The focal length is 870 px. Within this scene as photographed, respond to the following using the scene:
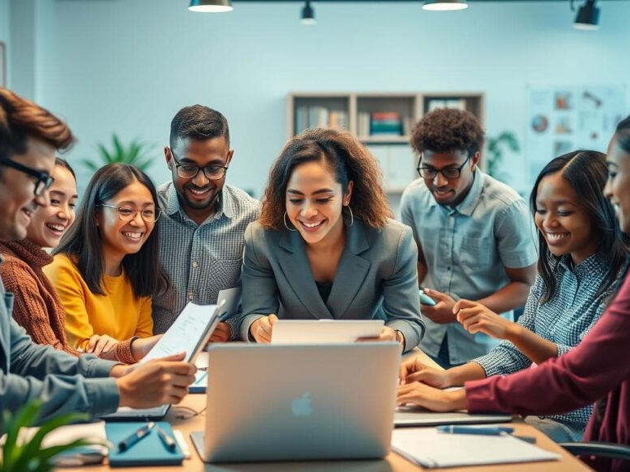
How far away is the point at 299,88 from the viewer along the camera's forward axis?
7169 mm

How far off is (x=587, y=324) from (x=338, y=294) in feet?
2.43

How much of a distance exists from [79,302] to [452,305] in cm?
111

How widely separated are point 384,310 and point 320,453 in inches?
44.3

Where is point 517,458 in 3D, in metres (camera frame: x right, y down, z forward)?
(0.40, 0.44, 1.74)

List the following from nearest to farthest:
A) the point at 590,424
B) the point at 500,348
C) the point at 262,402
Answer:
the point at 262,402
the point at 590,424
the point at 500,348

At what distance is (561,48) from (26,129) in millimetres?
6413

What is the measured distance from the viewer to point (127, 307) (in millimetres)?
2687

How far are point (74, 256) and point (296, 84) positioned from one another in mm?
4765

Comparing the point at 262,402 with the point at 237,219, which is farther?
the point at 237,219

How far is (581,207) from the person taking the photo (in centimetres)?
236

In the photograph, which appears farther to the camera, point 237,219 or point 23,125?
point 237,219

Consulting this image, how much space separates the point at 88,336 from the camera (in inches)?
99.6

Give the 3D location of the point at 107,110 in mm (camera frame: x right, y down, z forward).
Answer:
(-1694, -1024, 7022)

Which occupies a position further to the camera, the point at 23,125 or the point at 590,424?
the point at 590,424

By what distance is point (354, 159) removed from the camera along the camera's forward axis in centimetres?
271

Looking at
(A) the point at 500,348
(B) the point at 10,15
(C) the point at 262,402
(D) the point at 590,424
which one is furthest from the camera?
(B) the point at 10,15

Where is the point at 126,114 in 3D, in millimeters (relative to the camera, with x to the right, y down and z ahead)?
(-1545, -993, 7040)

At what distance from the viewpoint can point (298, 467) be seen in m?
1.70

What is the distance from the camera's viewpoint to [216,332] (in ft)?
8.82

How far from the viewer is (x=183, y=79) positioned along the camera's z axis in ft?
23.1

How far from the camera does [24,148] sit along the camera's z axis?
5.52 ft

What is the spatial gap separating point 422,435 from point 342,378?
12.0 inches
